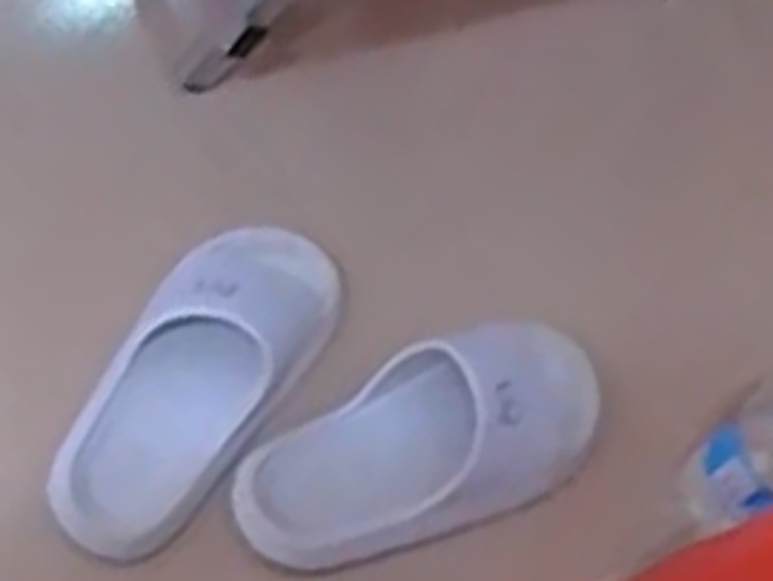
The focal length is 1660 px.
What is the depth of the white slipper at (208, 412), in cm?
96.2
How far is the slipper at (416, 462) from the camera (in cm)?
96.0
